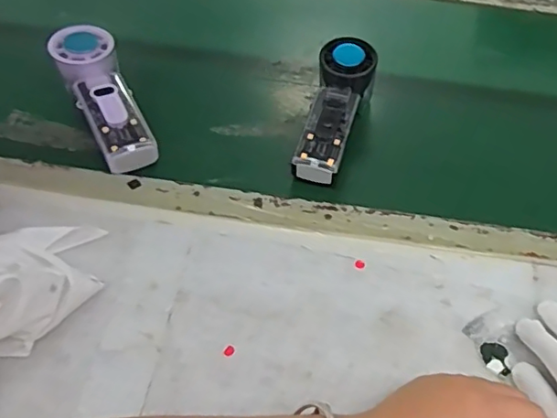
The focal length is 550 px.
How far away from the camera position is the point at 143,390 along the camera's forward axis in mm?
381

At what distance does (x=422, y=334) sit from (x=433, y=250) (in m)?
0.08

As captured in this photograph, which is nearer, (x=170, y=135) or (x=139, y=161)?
(x=139, y=161)

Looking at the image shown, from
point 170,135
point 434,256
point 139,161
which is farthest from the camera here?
point 170,135

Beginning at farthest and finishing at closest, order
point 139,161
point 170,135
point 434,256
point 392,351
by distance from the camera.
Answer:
point 170,135 > point 139,161 > point 434,256 > point 392,351

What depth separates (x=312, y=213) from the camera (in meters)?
0.49

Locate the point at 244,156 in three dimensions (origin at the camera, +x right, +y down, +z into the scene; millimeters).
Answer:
(-44, -73, 787)

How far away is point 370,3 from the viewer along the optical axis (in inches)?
30.06

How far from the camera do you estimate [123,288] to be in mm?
430

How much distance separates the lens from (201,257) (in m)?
0.45

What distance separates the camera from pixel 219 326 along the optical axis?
0.41 meters

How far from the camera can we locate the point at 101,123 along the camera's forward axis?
0.52 meters

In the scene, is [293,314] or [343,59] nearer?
[293,314]

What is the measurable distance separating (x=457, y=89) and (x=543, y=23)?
0.476 feet

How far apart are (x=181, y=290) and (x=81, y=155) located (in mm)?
191

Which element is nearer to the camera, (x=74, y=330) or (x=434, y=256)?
(x=74, y=330)

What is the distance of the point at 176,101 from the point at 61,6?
212mm

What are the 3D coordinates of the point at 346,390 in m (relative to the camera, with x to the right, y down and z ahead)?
(0.048, 0.125, 0.378)

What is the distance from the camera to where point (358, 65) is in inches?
21.91

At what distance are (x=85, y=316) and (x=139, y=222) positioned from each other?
9.2 cm

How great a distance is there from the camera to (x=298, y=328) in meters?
0.41

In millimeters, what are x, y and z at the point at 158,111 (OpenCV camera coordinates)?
(-146, -122, 715)

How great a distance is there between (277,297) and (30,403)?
0.574 feet
